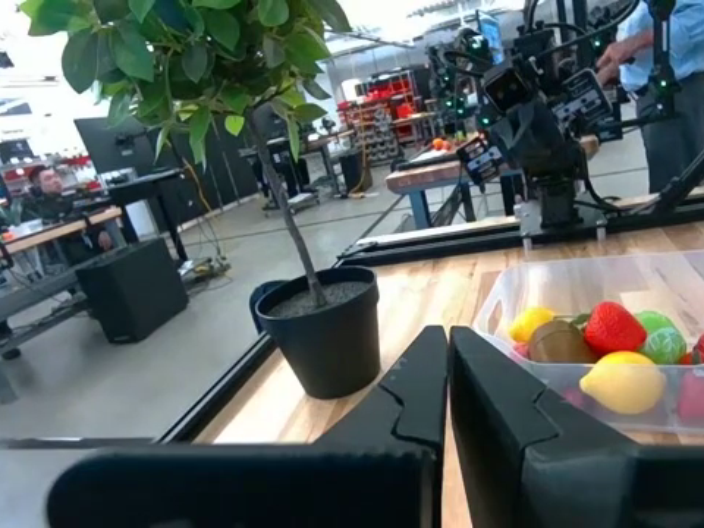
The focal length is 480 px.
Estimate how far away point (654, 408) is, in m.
0.307
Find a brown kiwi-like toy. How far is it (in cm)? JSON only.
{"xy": [556, 343], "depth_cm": 36.2}
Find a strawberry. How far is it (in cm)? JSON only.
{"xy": [615, 332], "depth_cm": 35.1}
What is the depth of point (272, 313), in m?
0.464
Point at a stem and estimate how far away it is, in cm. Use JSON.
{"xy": [276, 184], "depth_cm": 42.4}
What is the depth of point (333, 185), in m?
4.988
